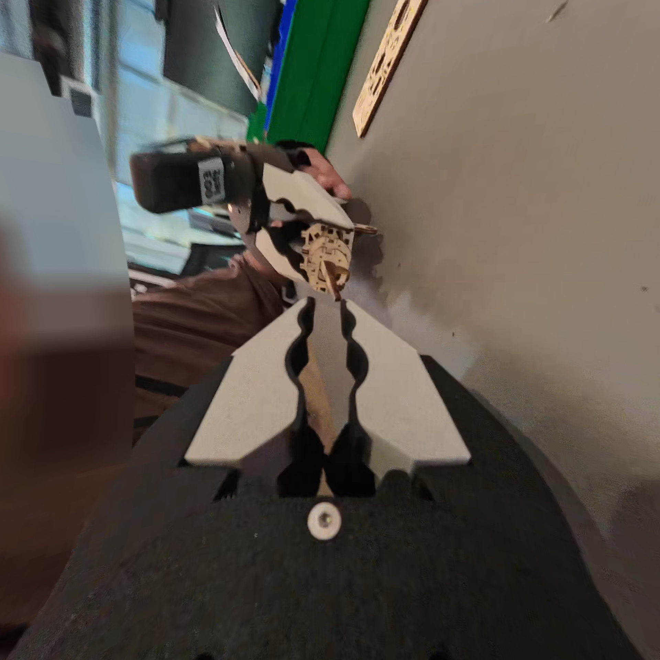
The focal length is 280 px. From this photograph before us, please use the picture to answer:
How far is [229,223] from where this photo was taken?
6.415 ft

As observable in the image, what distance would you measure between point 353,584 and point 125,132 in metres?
5.971

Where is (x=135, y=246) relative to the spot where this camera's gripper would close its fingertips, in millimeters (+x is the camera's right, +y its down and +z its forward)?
(-3312, -1408, 4576)

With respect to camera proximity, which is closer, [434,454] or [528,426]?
[434,454]

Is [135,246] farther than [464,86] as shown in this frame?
Yes

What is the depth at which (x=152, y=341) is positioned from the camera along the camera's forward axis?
434 millimetres

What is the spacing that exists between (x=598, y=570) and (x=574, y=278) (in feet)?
0.278

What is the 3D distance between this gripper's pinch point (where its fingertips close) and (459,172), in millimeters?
106

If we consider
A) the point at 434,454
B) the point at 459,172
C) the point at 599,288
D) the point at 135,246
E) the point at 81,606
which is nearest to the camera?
the point at 81,606

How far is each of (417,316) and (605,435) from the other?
9.9cm

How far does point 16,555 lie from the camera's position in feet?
0.758

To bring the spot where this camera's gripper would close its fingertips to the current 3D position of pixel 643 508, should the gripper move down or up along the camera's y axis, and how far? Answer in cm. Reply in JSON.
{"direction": "down", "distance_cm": 6.0}

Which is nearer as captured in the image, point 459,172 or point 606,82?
point 606,82

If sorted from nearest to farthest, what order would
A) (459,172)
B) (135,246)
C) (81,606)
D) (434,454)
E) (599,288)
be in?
(81,606) < (434,454) < (599,288) < (459,172) < (135,246)

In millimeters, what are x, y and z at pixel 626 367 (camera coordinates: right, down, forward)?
(83, 11, 77)

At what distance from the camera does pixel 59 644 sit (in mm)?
38

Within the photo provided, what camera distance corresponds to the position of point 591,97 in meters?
0.101

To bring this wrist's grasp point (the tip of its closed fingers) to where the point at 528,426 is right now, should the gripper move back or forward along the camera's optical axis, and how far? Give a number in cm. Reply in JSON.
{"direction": "back", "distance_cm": 5.5}

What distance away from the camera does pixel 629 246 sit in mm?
82

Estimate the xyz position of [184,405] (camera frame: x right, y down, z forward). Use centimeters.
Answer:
(-4.0, 2.1, 7.7)

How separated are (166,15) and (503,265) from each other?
431.8 centimetres

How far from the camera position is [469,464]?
2.46 inches

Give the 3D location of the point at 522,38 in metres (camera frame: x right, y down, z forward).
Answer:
(0.095, -0.143, 0.136)

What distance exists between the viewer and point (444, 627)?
38 millimetres

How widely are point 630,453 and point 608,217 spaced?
7.1cm

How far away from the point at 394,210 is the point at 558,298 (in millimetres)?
152

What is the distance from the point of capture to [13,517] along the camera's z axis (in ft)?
0.799
